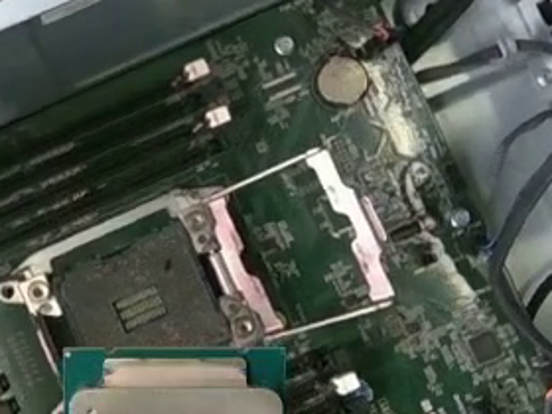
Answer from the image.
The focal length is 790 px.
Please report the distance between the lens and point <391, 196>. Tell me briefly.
About 0.336 meters from the camera.

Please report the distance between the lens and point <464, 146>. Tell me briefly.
About 0.355 meters from the camera.

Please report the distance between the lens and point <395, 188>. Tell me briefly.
About 0.336 meters from the camera.

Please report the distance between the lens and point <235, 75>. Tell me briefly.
About 0.326 meters from the camera.

